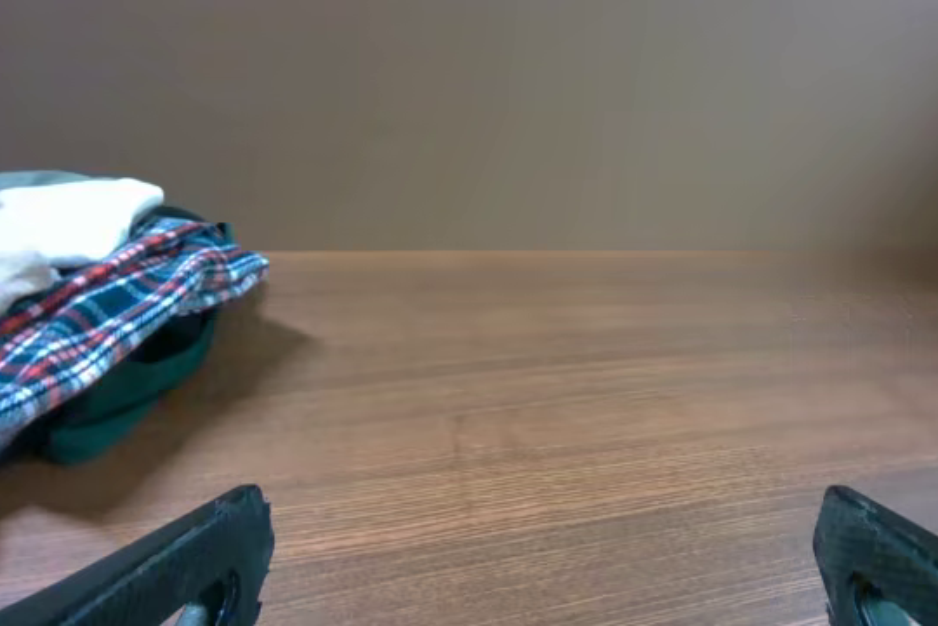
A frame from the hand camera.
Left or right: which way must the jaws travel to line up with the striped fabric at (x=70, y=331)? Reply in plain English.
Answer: Hmm, left.
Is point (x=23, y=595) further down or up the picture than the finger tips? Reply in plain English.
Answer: Point (x=23, y=595) is further down in the picture.
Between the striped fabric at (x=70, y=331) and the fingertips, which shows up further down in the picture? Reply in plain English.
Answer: In the picture, the fingertips appear further down.
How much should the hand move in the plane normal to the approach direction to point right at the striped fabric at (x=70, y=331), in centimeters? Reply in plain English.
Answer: It's 25.0 centimeters left and 6.4 centimeters down in the gripper's frame.
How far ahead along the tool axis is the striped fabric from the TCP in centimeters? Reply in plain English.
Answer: Still 18.7 centimeters.
